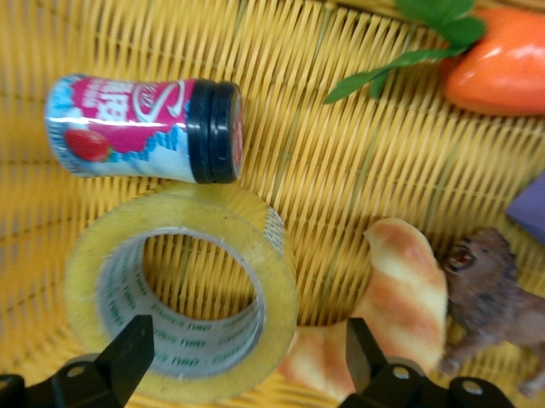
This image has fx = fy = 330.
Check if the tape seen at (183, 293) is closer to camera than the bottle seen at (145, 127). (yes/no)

No

